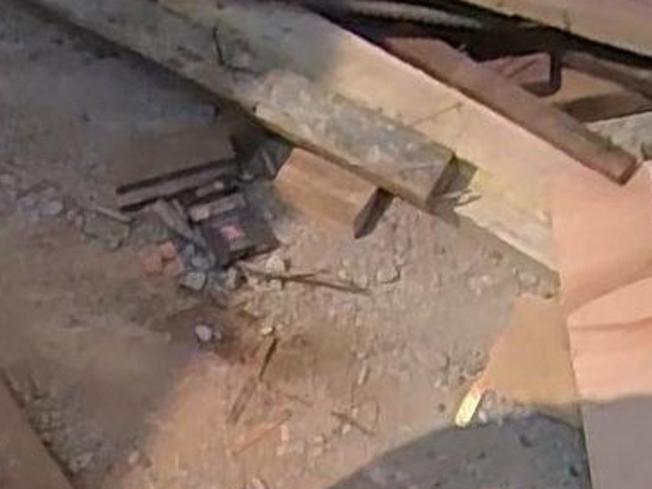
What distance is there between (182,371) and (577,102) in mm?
513

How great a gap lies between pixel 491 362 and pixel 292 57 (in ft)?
1.346

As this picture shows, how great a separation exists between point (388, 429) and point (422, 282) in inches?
6.53

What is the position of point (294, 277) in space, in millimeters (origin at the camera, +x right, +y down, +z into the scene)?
(-33, 35, 1065)

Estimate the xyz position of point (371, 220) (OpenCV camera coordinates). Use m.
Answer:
(0.050, -0.026, 1.097)

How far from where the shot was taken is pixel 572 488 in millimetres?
922

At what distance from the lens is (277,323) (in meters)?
1.042

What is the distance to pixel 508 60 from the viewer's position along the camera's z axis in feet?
3.647

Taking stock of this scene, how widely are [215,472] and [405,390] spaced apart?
7.93 inches

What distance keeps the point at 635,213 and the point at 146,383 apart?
1.674 ft

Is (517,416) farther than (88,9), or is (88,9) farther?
(88,9)

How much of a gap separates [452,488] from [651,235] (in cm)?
30.4

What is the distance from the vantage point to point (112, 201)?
1116 millimetres

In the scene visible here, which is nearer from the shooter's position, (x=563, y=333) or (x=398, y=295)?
(x=563, y=333)

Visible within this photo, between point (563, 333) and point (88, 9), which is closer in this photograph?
point (563, 333)

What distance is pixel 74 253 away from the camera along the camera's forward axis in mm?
1109

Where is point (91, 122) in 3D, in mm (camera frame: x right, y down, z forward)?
(-272, -141, 1190)

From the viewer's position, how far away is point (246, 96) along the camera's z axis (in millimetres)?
1067

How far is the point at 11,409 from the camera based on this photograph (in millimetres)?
1008

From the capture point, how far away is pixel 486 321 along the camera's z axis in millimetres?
1011

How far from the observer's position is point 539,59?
43.17 inches
